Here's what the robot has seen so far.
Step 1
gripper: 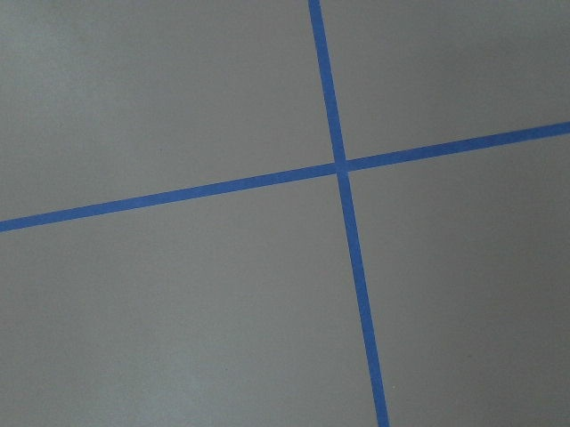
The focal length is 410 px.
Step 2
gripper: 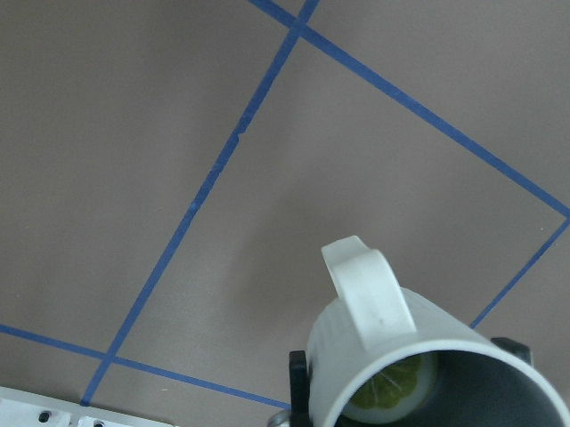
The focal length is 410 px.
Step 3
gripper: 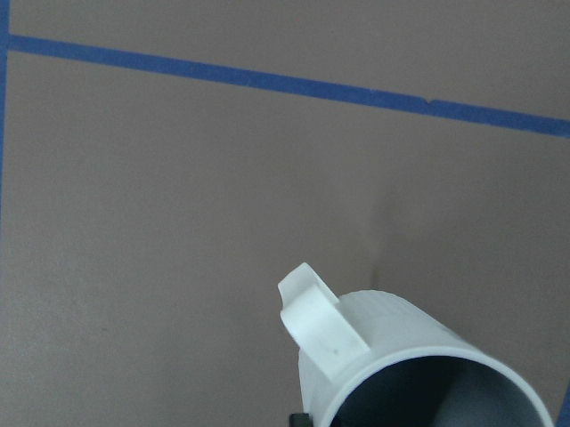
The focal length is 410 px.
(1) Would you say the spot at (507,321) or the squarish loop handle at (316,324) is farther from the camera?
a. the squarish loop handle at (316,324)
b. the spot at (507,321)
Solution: b.
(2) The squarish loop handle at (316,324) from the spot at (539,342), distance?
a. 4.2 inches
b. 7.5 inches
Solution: b.
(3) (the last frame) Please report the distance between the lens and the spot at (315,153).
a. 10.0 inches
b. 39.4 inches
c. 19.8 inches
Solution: a.
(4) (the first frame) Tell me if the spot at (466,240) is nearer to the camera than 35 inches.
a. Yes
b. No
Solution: a.
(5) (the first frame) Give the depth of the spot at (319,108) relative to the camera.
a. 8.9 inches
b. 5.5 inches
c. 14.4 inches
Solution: c.
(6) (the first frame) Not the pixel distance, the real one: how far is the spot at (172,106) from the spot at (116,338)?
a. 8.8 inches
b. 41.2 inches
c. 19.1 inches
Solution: a.
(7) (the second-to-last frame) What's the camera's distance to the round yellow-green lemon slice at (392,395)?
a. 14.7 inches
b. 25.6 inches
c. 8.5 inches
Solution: c.
